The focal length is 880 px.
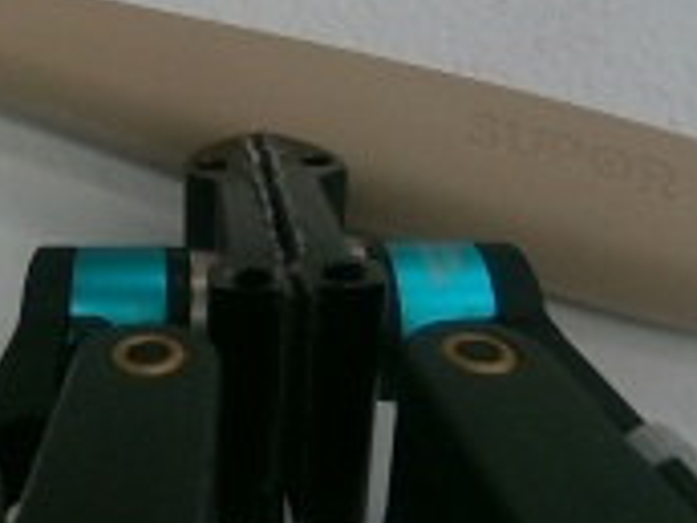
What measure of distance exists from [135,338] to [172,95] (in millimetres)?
37

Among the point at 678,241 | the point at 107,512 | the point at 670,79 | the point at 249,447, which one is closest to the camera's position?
the point at 107,512

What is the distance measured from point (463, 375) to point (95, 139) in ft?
0.188

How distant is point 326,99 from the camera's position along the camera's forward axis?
100mm

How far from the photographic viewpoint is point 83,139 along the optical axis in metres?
0.106

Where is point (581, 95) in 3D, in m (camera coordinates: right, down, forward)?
(0.032, -0.024, 0.133)

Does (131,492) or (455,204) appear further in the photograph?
(455,204)

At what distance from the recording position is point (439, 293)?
8.2 cm

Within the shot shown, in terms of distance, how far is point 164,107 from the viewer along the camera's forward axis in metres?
0.096

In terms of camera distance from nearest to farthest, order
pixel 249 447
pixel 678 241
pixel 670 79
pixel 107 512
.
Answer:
pixel 107 512 < pixel 249 447 < pixel 678 241 < pixel 670 79

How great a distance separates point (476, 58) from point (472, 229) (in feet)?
0.140

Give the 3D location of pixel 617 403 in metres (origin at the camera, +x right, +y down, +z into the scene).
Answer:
(0.021, 0.011, 0.078)

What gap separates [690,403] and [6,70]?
0.086 meters

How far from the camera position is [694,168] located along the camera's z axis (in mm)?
102

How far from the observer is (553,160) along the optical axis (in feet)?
0.328

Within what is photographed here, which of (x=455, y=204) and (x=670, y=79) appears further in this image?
(x=670, y=79)

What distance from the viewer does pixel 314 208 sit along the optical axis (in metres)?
0.084

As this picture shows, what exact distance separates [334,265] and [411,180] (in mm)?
24

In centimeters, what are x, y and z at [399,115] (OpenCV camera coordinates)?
(0.5, -1.6, 10.0)

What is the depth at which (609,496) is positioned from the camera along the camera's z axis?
60 mm

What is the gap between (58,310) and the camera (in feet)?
0.250

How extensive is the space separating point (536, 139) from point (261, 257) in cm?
3.8

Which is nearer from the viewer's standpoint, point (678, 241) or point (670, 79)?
point (678, 241)
